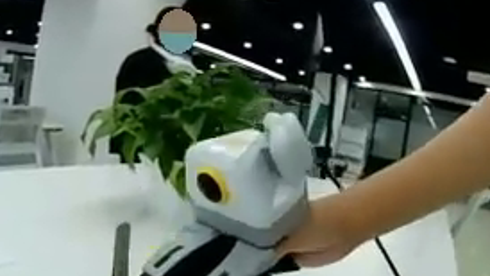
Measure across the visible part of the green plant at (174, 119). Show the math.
True size ≈ 29.2 cm
Edge pixels: (127, 164), (227, 69)
Size in the image = √((227 − 127)² + (164 − 69)²) = 138 px
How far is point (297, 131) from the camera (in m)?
0.233
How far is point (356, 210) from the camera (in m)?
0.272
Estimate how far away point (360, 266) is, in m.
0.661
